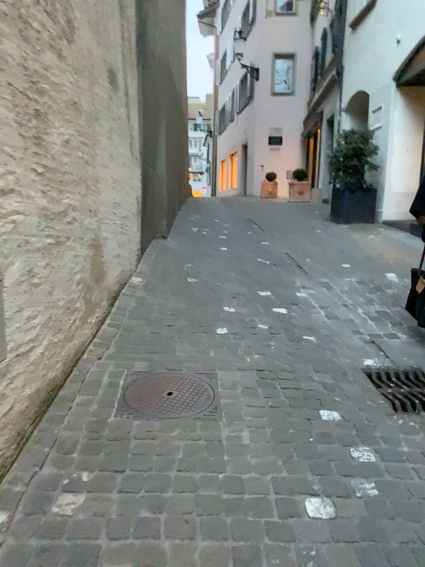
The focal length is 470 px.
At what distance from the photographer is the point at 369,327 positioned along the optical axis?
3.45 metres

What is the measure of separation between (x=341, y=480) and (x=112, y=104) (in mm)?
3082

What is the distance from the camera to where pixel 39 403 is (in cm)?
204

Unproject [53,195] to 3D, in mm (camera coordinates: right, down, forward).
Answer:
(-720, -374, 2131)

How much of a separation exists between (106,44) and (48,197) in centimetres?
183

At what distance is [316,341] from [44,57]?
2.30 meters

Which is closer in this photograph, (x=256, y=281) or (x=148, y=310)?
(x=148, y=310)

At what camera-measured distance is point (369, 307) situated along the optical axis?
386 cm

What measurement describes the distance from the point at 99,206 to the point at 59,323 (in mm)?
1079

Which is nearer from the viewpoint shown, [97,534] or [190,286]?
[97,534]

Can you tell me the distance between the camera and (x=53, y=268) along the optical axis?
7.03 feet

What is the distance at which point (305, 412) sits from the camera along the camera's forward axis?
2299 mm

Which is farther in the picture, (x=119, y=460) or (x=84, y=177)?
(x=84, y=177)

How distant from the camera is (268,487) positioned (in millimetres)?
1758

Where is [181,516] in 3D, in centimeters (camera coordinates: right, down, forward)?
(-10, 81, 159)

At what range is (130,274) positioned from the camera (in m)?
4.38

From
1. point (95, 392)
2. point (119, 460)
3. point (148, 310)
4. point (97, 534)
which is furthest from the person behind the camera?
point (148, 310)

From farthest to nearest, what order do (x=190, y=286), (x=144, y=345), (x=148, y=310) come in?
(x=190, y=286), (x=148, y=310), (x=144, y=345)

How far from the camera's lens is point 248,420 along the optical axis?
2.20m

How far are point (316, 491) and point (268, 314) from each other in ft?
6.41

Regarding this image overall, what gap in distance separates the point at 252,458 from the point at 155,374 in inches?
34.9

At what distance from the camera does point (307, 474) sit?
1840mm

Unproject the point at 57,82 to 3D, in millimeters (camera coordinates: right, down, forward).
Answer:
(-725, -918, 2207)
